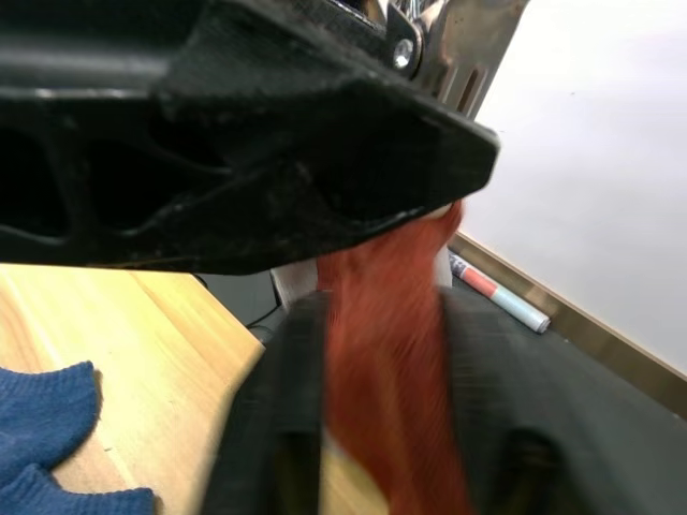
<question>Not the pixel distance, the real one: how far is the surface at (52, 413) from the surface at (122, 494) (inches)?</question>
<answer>Approximately 3 in.</answer>
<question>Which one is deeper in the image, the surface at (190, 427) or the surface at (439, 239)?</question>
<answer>The surface at (190, 427) is more distant.</answer>
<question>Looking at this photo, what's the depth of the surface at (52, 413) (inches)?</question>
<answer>It's 9 in away.</answer>
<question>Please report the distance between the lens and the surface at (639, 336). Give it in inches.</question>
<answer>I'd say 36 in.</answer>
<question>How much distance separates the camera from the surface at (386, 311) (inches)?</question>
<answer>Around 3 in.</answer>
